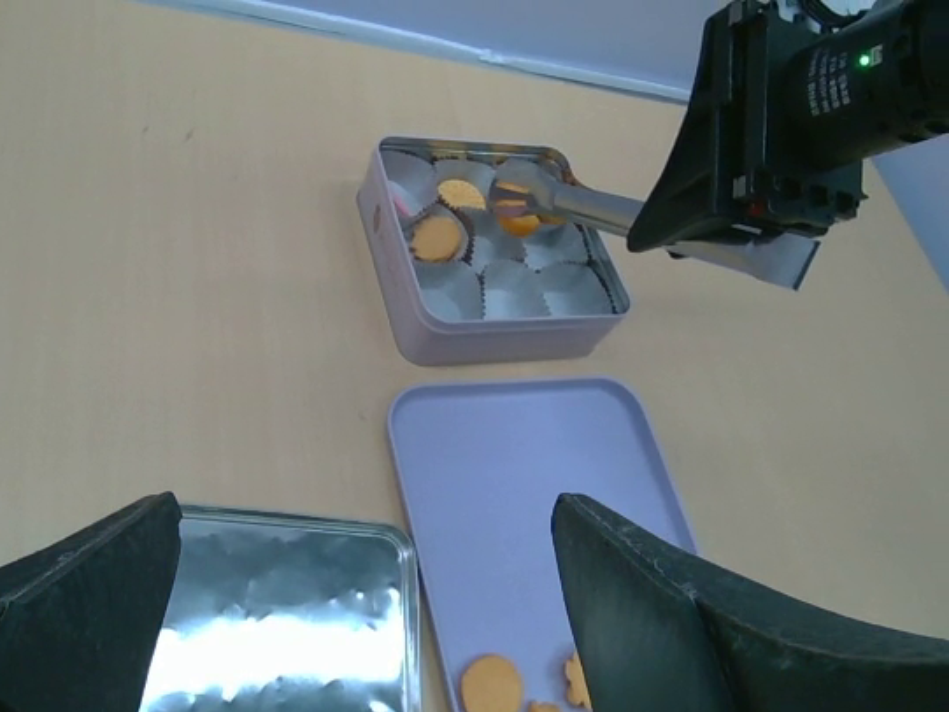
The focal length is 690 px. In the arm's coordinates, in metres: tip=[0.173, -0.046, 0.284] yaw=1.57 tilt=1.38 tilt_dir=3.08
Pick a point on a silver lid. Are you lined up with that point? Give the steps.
Silver lid: at (264, 684)
Going straight down, the gripper lands at: (245, 680)
Error right in the picture: about 0.011 m
Error up in the picture: about -0.002 m
Picture right, in the arm's axes = (cos(yaw), sin(yaw)) = (cos(1.57), sin(1.57)) = (0.001, 1.000)
Picture up, in the arm's axes = (-sin(yaw), cos(yaw)) = (-1.000, 0.001)
Move = error right * picture right + error up * picture up = 0.011 * (0.001, 1.000) + (-0.002) * (-1.000, 0.001) = (0.002, 0.011) m
Target = tip + move = (0.173, -0.046) + (0.002, 0.011) = (0.175, -0.035) m
Length of the move = sqrt(0.002^2 + 0.011^2) = 0.011 m
Lined up (within 0.02 m)? 0.011 < 0.02, so yes
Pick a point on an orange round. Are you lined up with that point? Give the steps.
Orange round: at (439, 237)
Going straight down, the gripper lands at: (245, 680)
Error right in the picture: about 0.119 m
Error up in the picture: about 0.333 m
Picture right, in the arm's axes = (cos(yaw), sin(yaw)) = (cos(1.57), sin(1.57)) = (0.001, 1.000)
Picture up, in the arm's axes = (-sin(yaw), cos(yaw)) = (-1.000, 0.001)
Move = error right * picture right + error up * picture up = 0.119 * (0.001, 1.000) + 0.333 * (-1.000, 0.001) = (-0.333, 0.119) m
Target = tip + move = (0.173, -0.046) + (-0.333, 0.119) = (-0.160, 0.073) m
Length of the move = sqrt((-0.333)^2 + 0.119^2) = 0.354 m
Lined up (within 0.02 m)? 0.354 >= 0.02, so no
